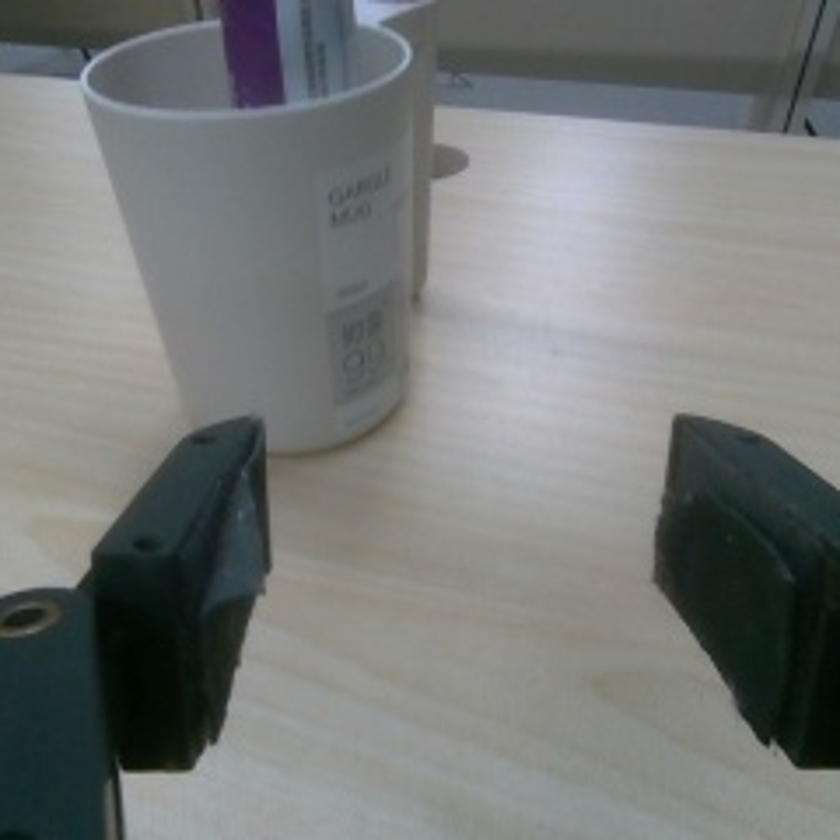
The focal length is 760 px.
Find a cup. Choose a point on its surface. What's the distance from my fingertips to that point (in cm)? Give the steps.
Where the fingertips would meet: pixel (458, 465), depth ≈ 11.2 cm
Cup: pixel (271, 246), depth ≈ 16.8 cm
Forward = object depth − fingertip depth = 16.8 − 11.2 = 5.6 cm
Right of the fingertips ≈ -3.7 cm
Down from the fingertips ≈ -4.5 cm
Straight-line distance = √(forward² + right² + down²) = √(5.6² + (-3.7)² + (-4.5)²) = 8.1 cm
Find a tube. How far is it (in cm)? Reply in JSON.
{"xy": [281, 43], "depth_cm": 16.2}
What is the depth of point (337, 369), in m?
0.20
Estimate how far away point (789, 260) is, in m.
0.30
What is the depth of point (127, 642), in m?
0.07
